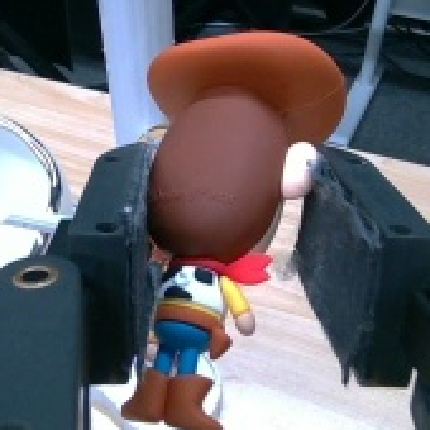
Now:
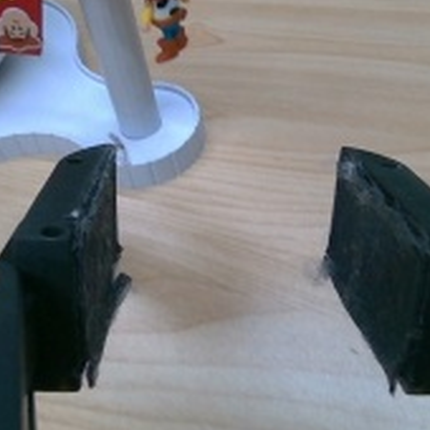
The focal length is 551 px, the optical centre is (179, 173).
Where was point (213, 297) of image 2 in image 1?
out of view
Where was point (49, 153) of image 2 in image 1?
hidden
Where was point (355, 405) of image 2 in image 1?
out of view
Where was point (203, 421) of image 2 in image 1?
out of view
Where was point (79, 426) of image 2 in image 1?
out of view
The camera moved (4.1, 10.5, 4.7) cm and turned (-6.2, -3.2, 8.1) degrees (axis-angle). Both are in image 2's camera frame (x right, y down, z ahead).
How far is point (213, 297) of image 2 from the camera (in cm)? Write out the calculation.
Match in image 1: out of view, so can't triangulate
Estimated depth ≈ 20.8 cm
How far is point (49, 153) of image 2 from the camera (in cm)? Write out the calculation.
Match in image 1: hidden, so can't triangulate
Estimated depth ≈ 27.7 cm
